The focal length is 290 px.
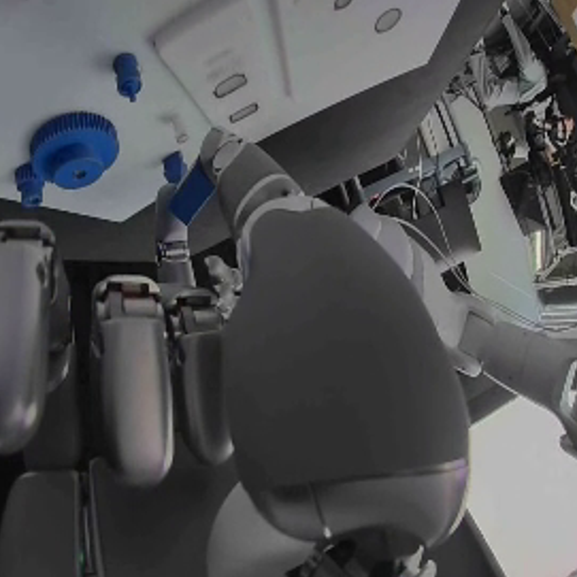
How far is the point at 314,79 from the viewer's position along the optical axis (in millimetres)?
211

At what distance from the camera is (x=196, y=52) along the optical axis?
129 mm

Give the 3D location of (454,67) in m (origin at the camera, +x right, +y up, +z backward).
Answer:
(0.224, 0.217, -0.297)

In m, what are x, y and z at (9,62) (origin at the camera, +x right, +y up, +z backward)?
(-0.124, 0.082, -0.071)

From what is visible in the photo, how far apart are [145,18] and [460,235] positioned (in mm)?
1687

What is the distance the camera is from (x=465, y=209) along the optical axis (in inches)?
56.48

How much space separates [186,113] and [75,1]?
0.385ft

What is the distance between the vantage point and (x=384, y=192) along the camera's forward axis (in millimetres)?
1397

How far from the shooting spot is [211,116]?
0.193 meters

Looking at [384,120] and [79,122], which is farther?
[384,120]

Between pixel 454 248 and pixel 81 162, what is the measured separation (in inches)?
64.98

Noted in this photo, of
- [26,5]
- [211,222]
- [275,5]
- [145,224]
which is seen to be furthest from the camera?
[211,222]

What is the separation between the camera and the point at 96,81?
4.58 inches

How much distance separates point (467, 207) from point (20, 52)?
5.836ft

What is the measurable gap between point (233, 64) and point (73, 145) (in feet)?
0.360

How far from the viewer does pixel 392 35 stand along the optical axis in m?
0.185

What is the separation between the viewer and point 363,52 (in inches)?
7.70

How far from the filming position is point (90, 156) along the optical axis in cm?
14.3

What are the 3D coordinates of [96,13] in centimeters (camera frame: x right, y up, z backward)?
(-8.1, 9.7, -8.3)

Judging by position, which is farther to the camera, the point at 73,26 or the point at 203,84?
the point at 203,84

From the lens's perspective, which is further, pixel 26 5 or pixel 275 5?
pixel 275 5

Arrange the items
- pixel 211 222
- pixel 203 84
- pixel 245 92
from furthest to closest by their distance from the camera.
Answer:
pixel 211 222
pixel 245 92
pixel 203 84

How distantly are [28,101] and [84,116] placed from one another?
0.121 feet
